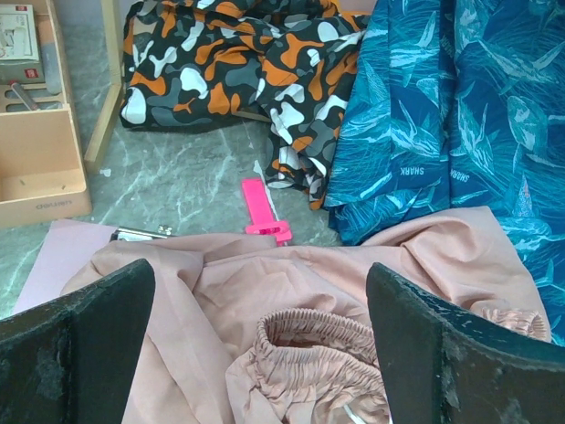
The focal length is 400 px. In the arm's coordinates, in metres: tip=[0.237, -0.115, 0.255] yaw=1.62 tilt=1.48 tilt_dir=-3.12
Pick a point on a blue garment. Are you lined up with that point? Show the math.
Blue garment: at (503, 118)
Spot straight below the gripper: (210, 369)
Gap right in the image ≈ 0.282 m
Gap up in the image ≈ 0.260 m
Image right, in the arm's axes = (cos(yaw), sin(yaw)) = (cos(1.62), sin(1.62)) = (-0.049, 0.999)
Image up, in the arm's axes = (-sin(yaw), cos(yaw)) = (-0.999, -0.049)
Move = gap right × image right + gap up × image up = 0.282 × (-0.049, 0.999) + 0.260 × (-0.999, -0.049) = (-0.274, 0.269) m
Goal = tip + move = (0.237, -0.115) + (-0.274, 0.269) = (-0.037, 0.154) m
Length of the move = √((-0.274)² + 0.269²) = 0.384 m
Lined up (within 0.02 m)? 0.384 ≥ 0.02, so no
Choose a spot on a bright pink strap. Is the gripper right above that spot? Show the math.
Bright pink strap: at (256, 198)
Spot straight below the gripper: (210, 369)
Gap right in the image ≈ 0.042 m
Gap up in the image ≈ 0.213 m
Image right, in the arm's axes = (cos(yaw), sin(yaw)) = (cos(1.62), sin(1.62)) = (-0.049, 0.999)
Image up, in the arm's axes = (-sin(yaw), cos(yaw)) = (-0.999, -0.049)
Move = gap right × image right + gap up × image up = 0.042 × (-0.049, 0.999) + 0.213 × (-0.999, -0.049) = (-0.215, 0.032) m
Goal = tip + move = (0.237, -0.115) + (-0.215, 0.032) = (0.022, -0.083) m
Length of the move = √((-0.215)² + 0.032²) = 0.217 m
Lined up (within 0.02 m)? 0.217 ≥ 0.02, so no
